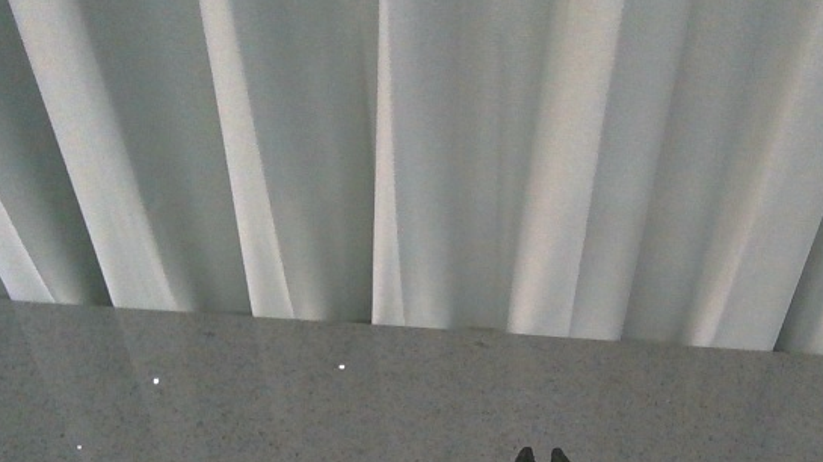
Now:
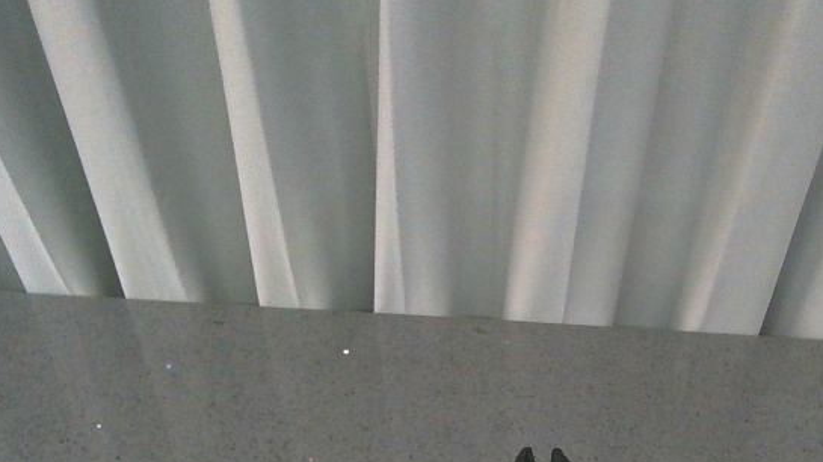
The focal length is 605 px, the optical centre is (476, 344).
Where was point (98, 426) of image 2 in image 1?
[79, 447]
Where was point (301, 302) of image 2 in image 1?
[295, 313]
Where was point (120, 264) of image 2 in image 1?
[107, 272]
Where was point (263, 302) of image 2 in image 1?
[256, 313]
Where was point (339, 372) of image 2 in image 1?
[334, 388]
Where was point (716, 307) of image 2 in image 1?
[729, 321]
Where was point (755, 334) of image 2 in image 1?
[770, 350]
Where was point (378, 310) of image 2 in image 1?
[376, 321]
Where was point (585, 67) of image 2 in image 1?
[596, 70]
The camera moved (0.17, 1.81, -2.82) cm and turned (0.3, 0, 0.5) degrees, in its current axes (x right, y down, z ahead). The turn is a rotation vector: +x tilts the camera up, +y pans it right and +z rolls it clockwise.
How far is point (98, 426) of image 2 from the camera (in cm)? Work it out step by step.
In image 1: (79, 447)
Lens distortion: small
Corrected for the turn = (79, 447) rotated by (-0.3, 0, -0.5) degrees = (80, 454)
Shift in y = 454 − 426 = 28 px
Pixels from centre = 454 − 344 = 110 px
Depth = (focal length × move down − pixels from centre × move ahead) / shift = (605 × 1.81 − 110 × (-2.82)) / 28 = (1095.05 − (-310.2)) / 28 = 1405.25 / 28 = 50.2 cm
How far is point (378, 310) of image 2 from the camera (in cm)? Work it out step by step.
In image 1: (376, 321)
Lens distortion: small
Corrected for the turn = (376, 321) rotated by (-0.3, 0, -0.5) degrees = (376, 325)
Shift in y = 325 − 310 = 15 px
Pixels from centre = 325 − 344 = -19 px
Depth = (focal length × move down − pixels from centre × move ahead) / shift = (605 × 1.81 − (-19) × (-2.82)) / 15 = (1095.05 − 53.58) / 15 = 1041.47 / 15 = 69.4 cm
